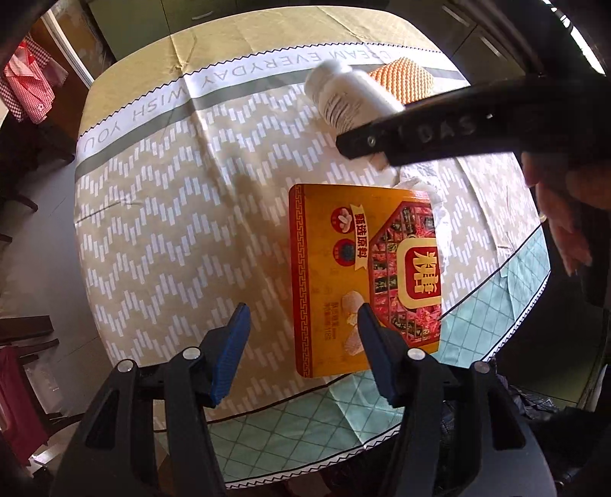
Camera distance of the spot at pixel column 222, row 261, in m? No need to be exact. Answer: 0.17 metres.
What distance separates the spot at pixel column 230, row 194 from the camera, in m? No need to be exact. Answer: 0.18 metres.
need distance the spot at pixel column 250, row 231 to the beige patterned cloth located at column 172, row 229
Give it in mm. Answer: 67 millimetres.
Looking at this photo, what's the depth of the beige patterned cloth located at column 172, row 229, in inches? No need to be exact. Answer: 7 inches.
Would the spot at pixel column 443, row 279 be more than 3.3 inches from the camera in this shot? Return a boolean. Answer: True
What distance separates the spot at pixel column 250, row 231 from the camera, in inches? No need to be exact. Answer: 7 inches.
